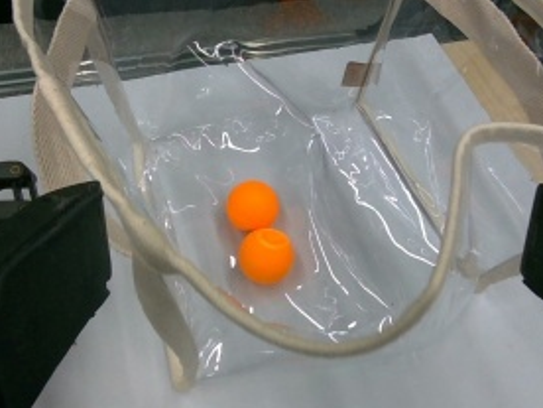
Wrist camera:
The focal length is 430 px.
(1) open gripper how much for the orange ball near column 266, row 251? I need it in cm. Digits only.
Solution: 3.9
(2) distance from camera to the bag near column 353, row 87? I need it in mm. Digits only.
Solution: 403
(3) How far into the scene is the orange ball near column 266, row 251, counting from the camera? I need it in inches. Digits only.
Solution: 11.9
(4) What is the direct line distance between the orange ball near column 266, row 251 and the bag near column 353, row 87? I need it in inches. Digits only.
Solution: 7.3
